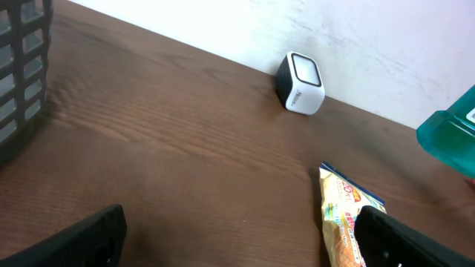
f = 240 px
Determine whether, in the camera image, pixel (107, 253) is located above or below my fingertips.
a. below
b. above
a
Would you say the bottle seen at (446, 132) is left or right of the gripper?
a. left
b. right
b
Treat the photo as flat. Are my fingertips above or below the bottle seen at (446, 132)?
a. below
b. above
a
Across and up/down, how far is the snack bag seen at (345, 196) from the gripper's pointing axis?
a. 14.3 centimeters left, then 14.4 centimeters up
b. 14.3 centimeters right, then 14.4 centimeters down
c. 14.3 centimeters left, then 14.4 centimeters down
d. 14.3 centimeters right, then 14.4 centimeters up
b
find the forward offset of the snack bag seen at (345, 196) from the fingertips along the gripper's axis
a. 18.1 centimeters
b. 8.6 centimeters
a
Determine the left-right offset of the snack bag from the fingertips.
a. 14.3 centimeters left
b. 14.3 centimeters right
b
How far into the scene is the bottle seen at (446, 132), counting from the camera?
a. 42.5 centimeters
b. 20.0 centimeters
b
